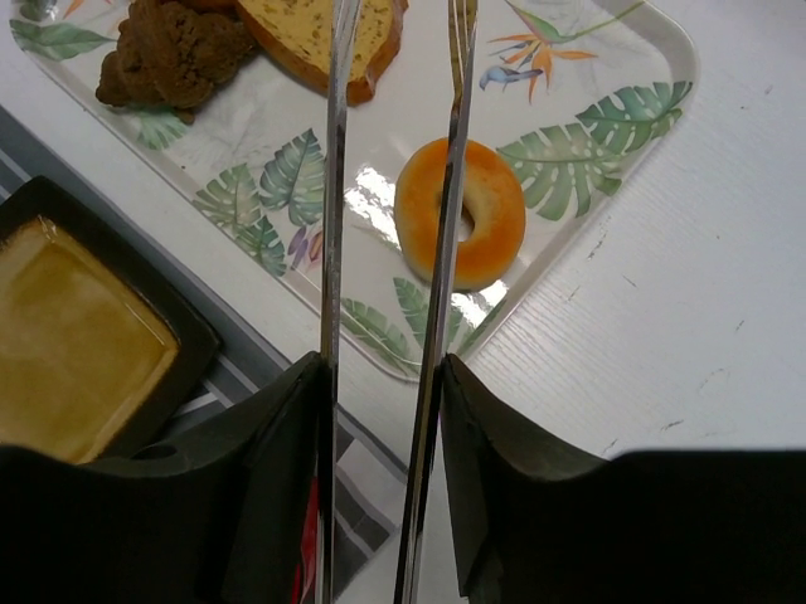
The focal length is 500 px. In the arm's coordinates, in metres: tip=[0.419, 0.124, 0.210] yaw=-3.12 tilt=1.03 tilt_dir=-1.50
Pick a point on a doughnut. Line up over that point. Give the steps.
Doughnut: at (494, 195)
Where the gripper would land: (415, 373)
Gap right in the picture ≈ 0.049 m
Gap up in the picture ≈ 0.108 m
Picture right, in the arm's axes = (cos(yaw), sin(yaw)) = (cos(-3.12), sin(-3.12)) = (-1.000, -0.022)
Picture up, in the arm's axes = (-sin(yaw), cos(yaw)) = (0.022, -1.000)
Move = gap right × picture right + gap up × picture up = 0.049 × (-1.000, -0.022) + 0.108 × (0.022, -1.000) = (-0.047, -0.109) m
Target = tip + move = (0.419, 0.124) + (-0.047, -0.109) = (0.372, 0.015) m
Length of the move = √((-0.047)² + (-0.109)²) = 0.119 m
Lined up already (within 0.02 m)? 0.119 ≥ 0.02, so no
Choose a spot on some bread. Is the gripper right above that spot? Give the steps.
Bread: at (292, 28)
Where the gripper would land: (415, 373)
Gap right in the picture ≈ -0.080 m
Gap up in the picture ≈ 0.225 m
Picture right, in the arm's axes = (cos(yaw), sin(yaw)) = (cos(-3.12), sin(-3.12)) = (-1.000, -0.022)
Picture up, in the arm's axes = (-sin(yaw), cos(yaw)) = (0.022, -1.000)
Move = gap right × picture right + gap up × picture up = -0.080 × (-1.000, -0.022) + 0.225 × (0.022, -1.000) = (0.085, -0.223) m
Target = tip + move = (0.419, 0.124) + (0.085, -0.223) = (0.504, -0.099) m
Length of the move = √(0.085² + (-0.223)²) = 0.239 m
Lined up (within 0.02 m)? 0.239 ≥ 0.02, so no
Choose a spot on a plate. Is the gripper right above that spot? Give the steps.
Plate: at (586, 81)
Where the gripper would land: (415, 373)
Gap right in the picture ≈ 0.118 m
Gap up in the picture ≈ 0.203 m
Picture right, in the arm's axes = (cos(yaw), sin(yaw)) = (cos(-3.12), sin(-3.12)) = (-1.000, -0.022)
Picture up, in the arm's axes = (-sin(yaw), cos(yaw)) = (0.022, -1.000)
Move = gap right × picture right + gap up × picture up = 0.118 × (-1.000, -0.022) + 0.203 × (0.022, -1.000) = (-0.114, -0.206) m
Target = tip + move = (0.419, 0.124) + (-0.114, -0.206) = (0.305, -0.082) m
Length of the move = √((-0.114)² + (-0.206)²) = 0.235 m
Lined up (within 0.02 m)? 0.235 ≥ 0.02, so no
